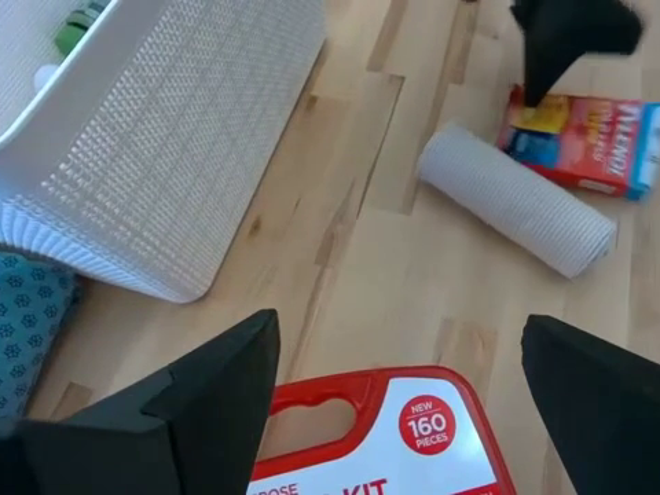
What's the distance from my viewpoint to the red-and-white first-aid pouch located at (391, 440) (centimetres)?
About 24.1 cm.
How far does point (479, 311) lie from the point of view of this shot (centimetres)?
35.5 cm, roughly.
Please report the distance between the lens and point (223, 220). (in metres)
Roughly 0.376 m from the viewpoint.
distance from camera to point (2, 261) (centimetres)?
It's 34.5 cm away.
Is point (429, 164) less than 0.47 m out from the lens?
Yep
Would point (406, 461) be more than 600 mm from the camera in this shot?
Nope
